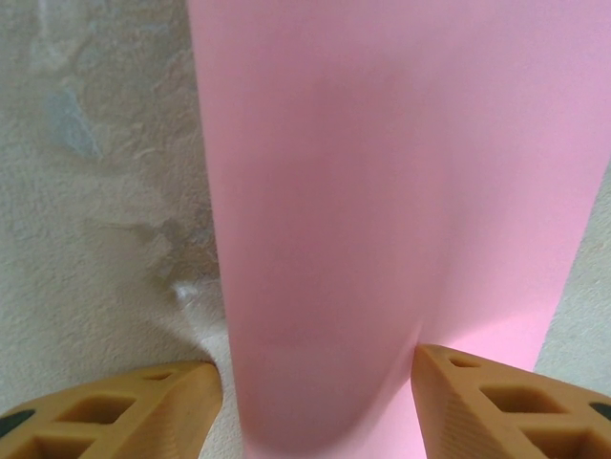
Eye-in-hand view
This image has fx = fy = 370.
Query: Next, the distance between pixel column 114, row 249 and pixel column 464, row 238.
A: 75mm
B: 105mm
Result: A: 75mm
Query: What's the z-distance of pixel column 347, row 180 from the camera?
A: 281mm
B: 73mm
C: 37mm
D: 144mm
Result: B: 73mm
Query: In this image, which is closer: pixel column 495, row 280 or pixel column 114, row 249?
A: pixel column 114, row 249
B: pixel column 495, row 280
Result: A: pixel column 114, row 249
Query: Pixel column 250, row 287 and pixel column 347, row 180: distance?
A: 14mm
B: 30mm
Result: B: 30mm
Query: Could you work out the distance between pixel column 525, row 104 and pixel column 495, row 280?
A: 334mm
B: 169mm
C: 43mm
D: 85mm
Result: C: 43mm
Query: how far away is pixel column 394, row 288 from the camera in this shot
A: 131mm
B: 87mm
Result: B: 87mm
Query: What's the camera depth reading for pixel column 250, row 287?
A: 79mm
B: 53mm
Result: A: 79mm
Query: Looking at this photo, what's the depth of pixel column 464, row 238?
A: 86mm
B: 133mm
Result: A: 86mm
